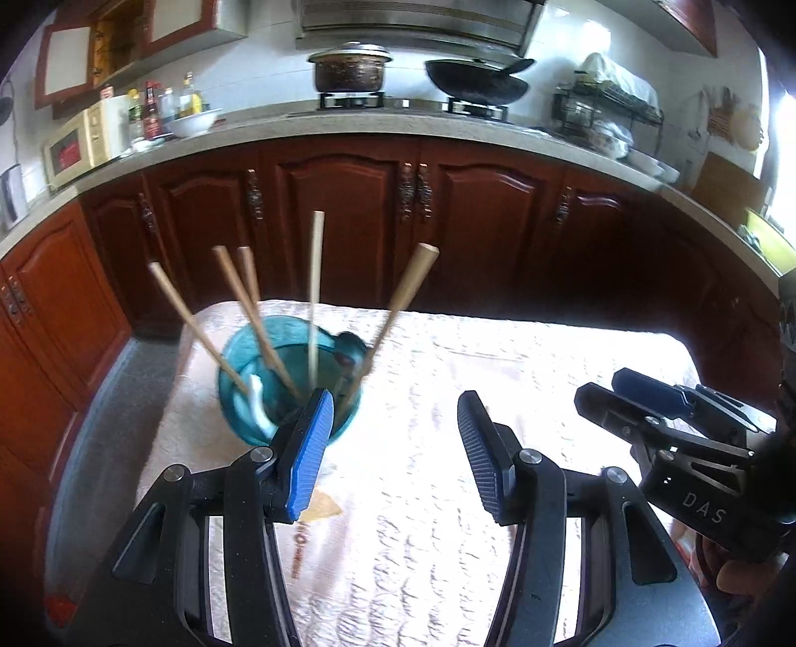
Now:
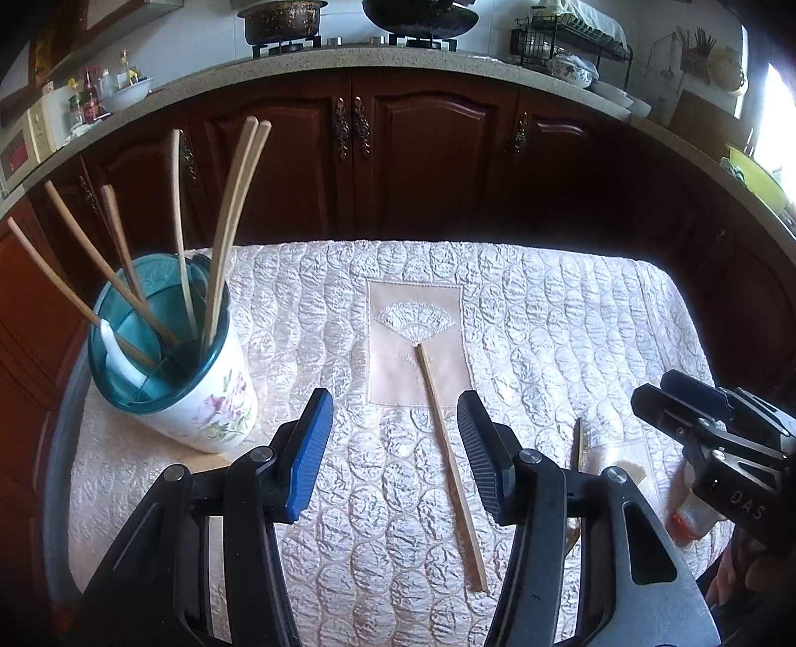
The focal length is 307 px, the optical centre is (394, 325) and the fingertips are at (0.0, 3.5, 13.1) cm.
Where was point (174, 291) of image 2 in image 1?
[298, 348]
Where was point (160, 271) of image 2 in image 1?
[287, 330]
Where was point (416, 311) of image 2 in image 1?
[484, 380]
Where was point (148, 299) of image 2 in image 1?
[274, 351]
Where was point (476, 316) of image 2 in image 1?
[530, 386]
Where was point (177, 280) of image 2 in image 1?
[303, 340]
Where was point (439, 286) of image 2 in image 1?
[503, 359]
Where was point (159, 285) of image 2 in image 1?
[283, 341]
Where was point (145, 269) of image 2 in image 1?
[271, 324]
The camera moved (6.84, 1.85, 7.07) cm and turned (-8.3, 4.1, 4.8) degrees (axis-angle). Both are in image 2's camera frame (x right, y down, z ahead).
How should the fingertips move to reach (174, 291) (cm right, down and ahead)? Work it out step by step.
In image 1: (298, 348)
Lens distortion: too large to triangulate
Depth by eye ≈ 20.3 cm
Right of the camera ≈ -18.0 cm
Down from the camera ≈ -2.8 cm
From the fingertips = (right, down, depth) - fingertips = (-18.0, -2.8, 20.3) - (0.0, 3.5, 13.1) = (-18.0, -6.3, 7.2) cm
Would the fingertips close on that exact spot? no
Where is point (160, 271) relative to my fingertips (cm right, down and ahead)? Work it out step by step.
In image 1: (287, 330)
Lens distortion: too large to triangulate
Depth by eye ≈ 19.1 cm
Right of the camera ≈ -18.8 cm
Down from the camera ≈ -4.3 cm
From the fingertips = (right, down, depth) - fingertips = (-18.8, -4.3, 19.1) - (0.0, 3.5, 13.1) = (-18.8, -7.8, 6.0) cm
Would the fingertips close on that exact spot? no
